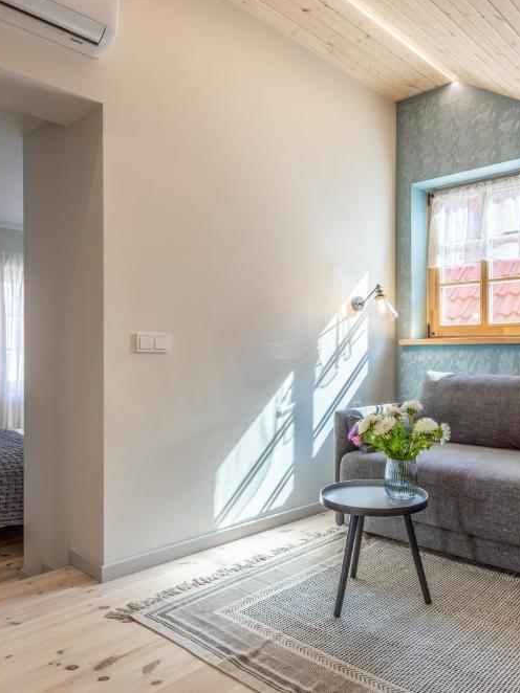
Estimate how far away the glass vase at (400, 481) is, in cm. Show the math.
Opposite edges: (400, 459), (400, 500)
Actual size ≈ 16.4 cm
Size in the image = 500 − 459 = 41 px
Focal length ≈ 550 px
Distance = focal length × actual size ÷ size in the image = 550 × 16.4 ÷ 41 = 220.0 cm
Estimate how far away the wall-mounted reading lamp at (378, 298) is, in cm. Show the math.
Opposite edges: (349, 306), (398, 313)
Actual size ≈ 33.6 cm
Size in the image = √((398 − 349)² + (313 − 306)²) = 49 px
Distance = focal length × actual size ÷ size in the image = 550 × 33.6 ÷ 49 = 377.1 cm
